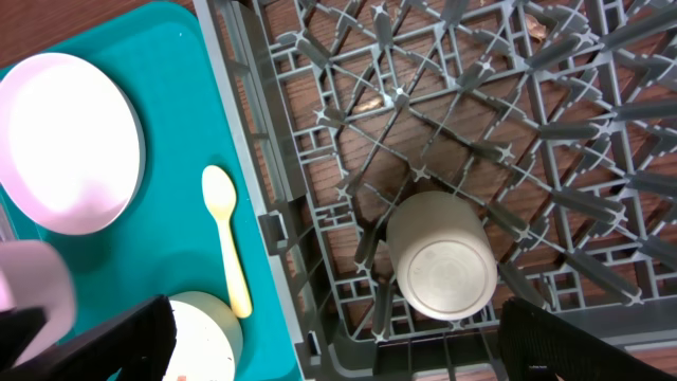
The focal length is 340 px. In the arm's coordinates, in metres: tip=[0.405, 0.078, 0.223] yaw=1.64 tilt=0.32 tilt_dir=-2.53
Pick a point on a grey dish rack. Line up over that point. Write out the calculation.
Grey dish rack: at (365, 348)
Spot straight below the gripper: (377, 190)
Gap right in the picture ~ -0.006 m
Gap up in the picture ~ -0.145 m
Picture right, in the arm's axes = (cos(yaw), sin(yaw)) = (cos(1.64), sin(1.64)) = (-0.069, 0.998)
Picture up, in the arm's axes = (-sin(yaw), cos(yaw)) = (-0.998, -0.069)
Move = gap right * picture right + gap up * picture up = -0.006 * (-0.069, 0.998) + (-0.145) * (-0.998, -0.069) = (0.145, 0.004) m
Goal = tip + move = (0.405, 0.078) + (0.145, 0.004) = (0.550, 0.082) m
Length of the move = sqrt(0.145**2 + 0.004**2) = 0.145 m
Lined up to begin with (within 0.02 m)? 0.145 >= 0.02, so no
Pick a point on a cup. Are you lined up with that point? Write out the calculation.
Cup: at (442, 259)
Spot straight below the gripper: (377, 190)
Gap right in the picture ~ 0.044 m
Gap up in the picture ~ -0.020 m
Picture right, in the arm's axes = (cos(yaw), sin(yaw)) = (cos(1.64), sin(1.64)) = (-0.069, 0.998)
Picture up, in the arm's axes = (-sin(yaw), cos(yaw)) = (-0.998, -0.069)
Move = gap right * picture right + gap up * picture up = 0.044 * (-0.069, 0.998) + (-0.020) * (-0.998, -0.069) = (0.017, 0.045) m
Goal = tip + move = (0.405, 0.078) + (0.017, 0.045) = (0.422, 0.123) m
Length of the move = sqrt(0.017**2 + 0.045**2) = 0.048 m
Lined up (within 0.02 m)? 0.048 >= 0.02, so no
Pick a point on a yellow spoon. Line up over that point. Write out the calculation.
Yellow spoon: at (219, 195)
Spot straight below the gripper: (377, 190)
Gap right in the picture ~ -0.153 m
Gap up in the picture ~ -0.010 m
Picture right, in the arm's axes = (cos(yaw), sin(yaw)) = (cos(1.64), sin(1.64)) = (-0.069, 0.998)
Picture up, in the arm's axes = (-sin(yaw), cos(yaw)) = (-0.998, -0.069)
Move = gap right * picture right + gap up * picture up = -0.153 * (-0.069, 0.998) + (-0.010) * (-0.998, -0.069) = (0.021, -0.152) m
Goal = tip + move = (0.405, 0.078) + (0.021, -0.152) = (0.426, -0.074) m
Length of the move = sqrt(0.021**2 + (-0.152)**2) = 0.153 m
Lined up to begin with (within 0.02 m)? 0.153 >= 0.02, so no
